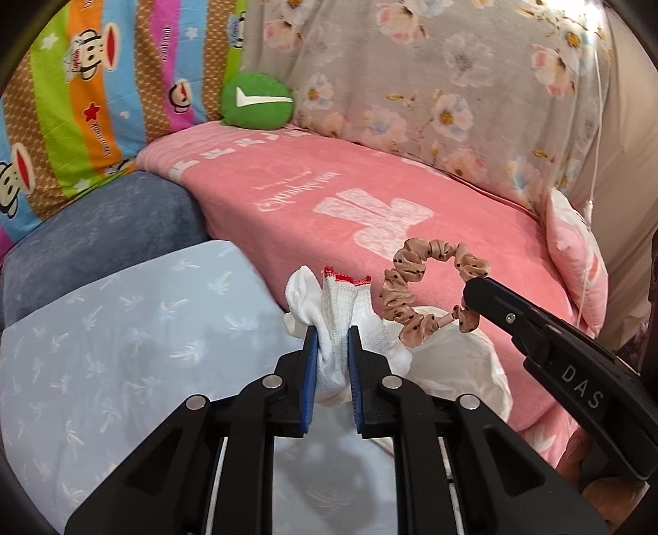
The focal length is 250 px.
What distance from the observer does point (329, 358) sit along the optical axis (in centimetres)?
11.5

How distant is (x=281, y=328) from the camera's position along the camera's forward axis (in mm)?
352

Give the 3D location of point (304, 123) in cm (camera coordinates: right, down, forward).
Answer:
(-14.2, -68.8, 104.8)

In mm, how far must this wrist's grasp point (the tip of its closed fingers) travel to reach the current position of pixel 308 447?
197

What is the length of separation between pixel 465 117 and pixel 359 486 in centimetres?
101.2

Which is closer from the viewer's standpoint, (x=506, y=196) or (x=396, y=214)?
(x=396, y=214)

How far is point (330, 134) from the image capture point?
1047 millimetres

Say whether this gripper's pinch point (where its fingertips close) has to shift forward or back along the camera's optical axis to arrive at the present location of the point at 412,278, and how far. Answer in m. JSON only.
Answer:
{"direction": "forward", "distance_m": 0.032}

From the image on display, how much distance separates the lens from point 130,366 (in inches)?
9.63

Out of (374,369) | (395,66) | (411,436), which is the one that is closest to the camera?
(411,436)

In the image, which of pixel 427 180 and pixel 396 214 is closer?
pixel 396 214

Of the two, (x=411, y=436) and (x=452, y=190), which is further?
(x=452, y=190)

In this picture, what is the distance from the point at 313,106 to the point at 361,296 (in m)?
1.107

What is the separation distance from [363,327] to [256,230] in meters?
0.442

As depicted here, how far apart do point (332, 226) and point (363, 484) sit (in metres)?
0.420

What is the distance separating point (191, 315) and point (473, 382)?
1.570ft

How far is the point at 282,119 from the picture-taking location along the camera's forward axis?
1.022 meters

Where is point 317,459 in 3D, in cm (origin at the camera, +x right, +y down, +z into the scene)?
(-1.9, 21.2, 22.4)

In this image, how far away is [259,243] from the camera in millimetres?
532

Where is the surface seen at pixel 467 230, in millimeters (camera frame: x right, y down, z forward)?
(336, -98, 575)

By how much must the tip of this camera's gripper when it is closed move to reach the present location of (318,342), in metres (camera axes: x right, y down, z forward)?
(-0.007, -0.001, -0.016)

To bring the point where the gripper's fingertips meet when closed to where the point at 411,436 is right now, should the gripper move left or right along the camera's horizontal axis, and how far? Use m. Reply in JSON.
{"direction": "right", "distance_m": 0.020}

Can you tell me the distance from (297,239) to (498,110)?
2.651 feet

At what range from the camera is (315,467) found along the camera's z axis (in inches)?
8.48

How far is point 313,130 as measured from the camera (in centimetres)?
106.0

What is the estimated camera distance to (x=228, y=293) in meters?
0.378

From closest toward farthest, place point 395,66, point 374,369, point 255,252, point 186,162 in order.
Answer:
point 374,369 → point 255,252 → point 186,162 → point 395,66
